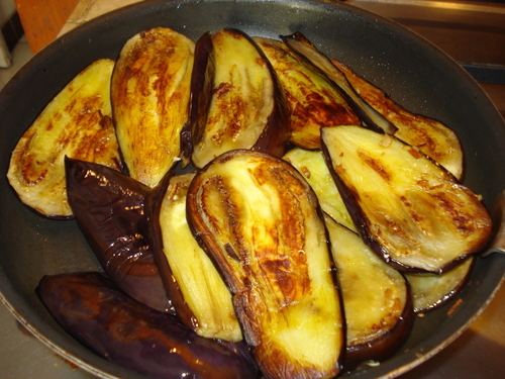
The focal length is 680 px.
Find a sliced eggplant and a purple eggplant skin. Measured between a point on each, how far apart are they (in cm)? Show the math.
Sliced eggplant: pixel (404, 201), depth ≈ 40.2 cm
Purple eggplant skin: pixel (117, 228), depth ≈ 40.2 cm
Gap across the image ≈ 16.9 cm
Depth gap = 40.2 − 40.2 = 0.0 cm
Distance = √(gap across the image² + depth gap²) = √(16.9² + 0.0²) = 16.9 cm
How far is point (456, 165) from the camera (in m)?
0.447
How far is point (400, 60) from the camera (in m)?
0.515
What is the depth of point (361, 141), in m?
0.418
